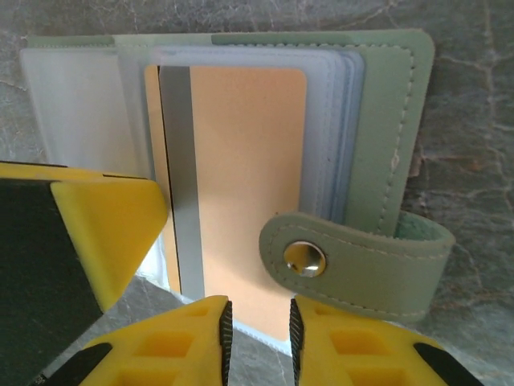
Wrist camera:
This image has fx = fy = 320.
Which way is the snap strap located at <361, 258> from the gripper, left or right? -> My answer: right.
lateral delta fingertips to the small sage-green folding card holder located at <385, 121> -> Maybe 3 centimetres right.
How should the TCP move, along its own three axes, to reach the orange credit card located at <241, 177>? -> It's 1 centimetre left, 4 centimetres up and 2 centimetres forward in the gripper's frame.
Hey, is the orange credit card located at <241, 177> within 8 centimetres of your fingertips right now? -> Yes
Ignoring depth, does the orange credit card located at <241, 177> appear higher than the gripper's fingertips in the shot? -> Yes.
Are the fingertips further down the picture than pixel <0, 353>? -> No.
